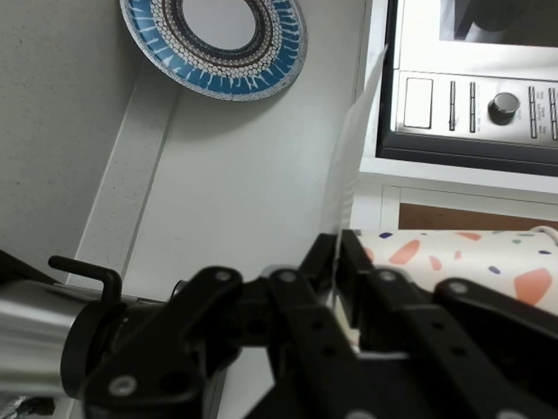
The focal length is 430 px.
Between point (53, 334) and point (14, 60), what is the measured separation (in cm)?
39.0

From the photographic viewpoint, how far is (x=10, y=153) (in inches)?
23.69

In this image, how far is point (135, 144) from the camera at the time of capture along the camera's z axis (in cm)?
89.6

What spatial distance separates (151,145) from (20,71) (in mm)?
319

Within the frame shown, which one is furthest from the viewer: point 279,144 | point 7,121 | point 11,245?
point 279,144

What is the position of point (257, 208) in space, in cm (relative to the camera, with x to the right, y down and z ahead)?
(-4.4, -0.2, 84.6)

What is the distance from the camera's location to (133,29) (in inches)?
32.04

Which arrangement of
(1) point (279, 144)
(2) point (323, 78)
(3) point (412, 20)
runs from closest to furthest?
(3) point (412, 20) < (1) point (279, 144) < (2) point (323, 78)

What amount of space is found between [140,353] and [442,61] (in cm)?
52.0

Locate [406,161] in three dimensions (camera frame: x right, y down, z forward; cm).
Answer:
(14.4, -5.4, 49.4)

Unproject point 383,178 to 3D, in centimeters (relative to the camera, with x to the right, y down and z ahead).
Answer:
(10.9, -3.3, 45.8)

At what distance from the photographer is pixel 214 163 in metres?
0.888

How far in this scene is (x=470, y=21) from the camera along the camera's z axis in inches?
21.11

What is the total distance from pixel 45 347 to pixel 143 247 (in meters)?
0.332

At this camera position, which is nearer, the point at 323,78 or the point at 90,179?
the point at 90,179

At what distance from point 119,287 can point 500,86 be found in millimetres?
541

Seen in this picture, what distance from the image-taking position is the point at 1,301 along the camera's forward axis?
0.532 metres

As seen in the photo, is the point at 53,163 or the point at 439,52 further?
the point at 53,163

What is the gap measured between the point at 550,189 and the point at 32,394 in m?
0.644

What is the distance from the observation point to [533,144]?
0.470 meters

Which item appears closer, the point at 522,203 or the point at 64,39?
the point at 522,203

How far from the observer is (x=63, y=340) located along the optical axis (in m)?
0.508

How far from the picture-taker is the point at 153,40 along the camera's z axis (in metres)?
0.830
